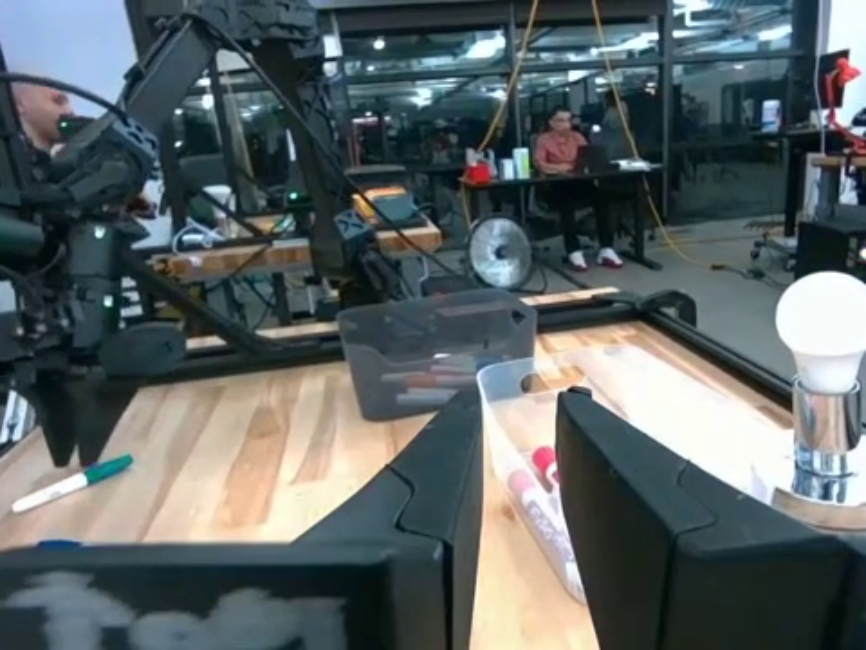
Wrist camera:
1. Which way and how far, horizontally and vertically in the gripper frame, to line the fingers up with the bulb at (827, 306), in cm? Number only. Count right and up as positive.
+20.6, -6.2
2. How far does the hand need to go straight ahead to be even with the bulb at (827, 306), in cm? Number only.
24.3
